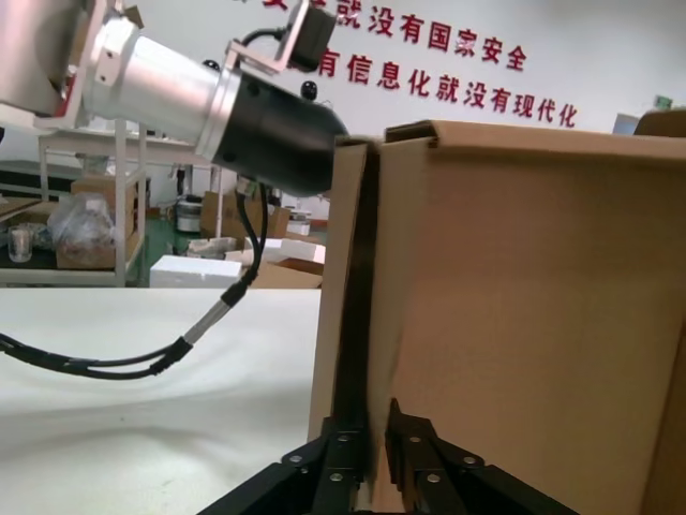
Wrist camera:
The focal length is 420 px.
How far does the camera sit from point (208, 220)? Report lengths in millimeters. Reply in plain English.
Measured from the camera, point (208, 220) is 3764 mm away.

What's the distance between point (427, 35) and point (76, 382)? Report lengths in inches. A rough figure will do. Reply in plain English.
The actual distance between point (427, 35) and point (76, 382) is close to 207 in.

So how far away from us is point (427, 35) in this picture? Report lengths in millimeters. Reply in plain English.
The z-distance from the camera to point (427, 35) is 4758 mm.

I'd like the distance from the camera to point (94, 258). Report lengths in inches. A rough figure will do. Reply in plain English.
The distance from the camera to point (94, 258) is 60 in.

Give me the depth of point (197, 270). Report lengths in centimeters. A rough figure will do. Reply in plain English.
Point (197, 270) is at a depth of 151 cm.

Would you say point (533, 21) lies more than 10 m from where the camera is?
no

